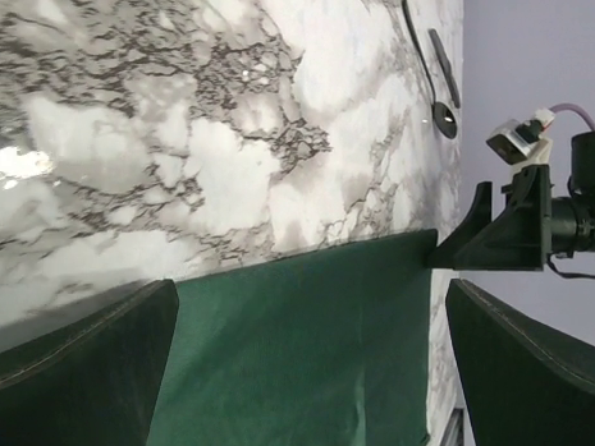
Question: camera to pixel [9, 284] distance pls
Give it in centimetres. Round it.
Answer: ~11 cm

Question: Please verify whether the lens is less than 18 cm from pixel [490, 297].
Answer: Yes

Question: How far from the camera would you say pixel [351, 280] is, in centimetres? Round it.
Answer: ~32 cm

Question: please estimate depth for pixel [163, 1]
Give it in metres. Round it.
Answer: ~0.16 m

